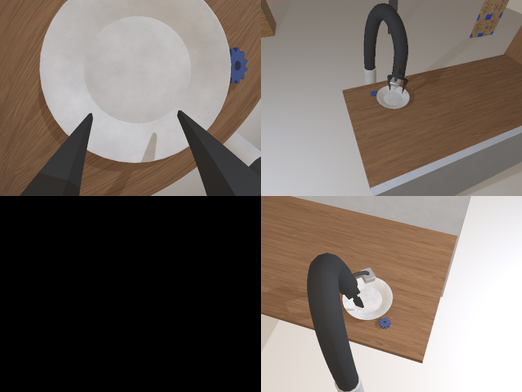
Who's farther from the camera here, the spot at (199,14) or the spot at (234,40)? Answer: the spot at (234,40)
I want to know how far the plate at (134,65) is from the camera. [cm] No need to be exact. Write numbers in words. Answer: thirteen centimetres
The plate at (134,65) to the gear at (238,65), how far? [cm] No need to be exact. Write numbers in words. Answer: fourteen centimetres
The spot at (58,29) is it farther from camera than the gear at (238,65)? Yes or no? Answer: no
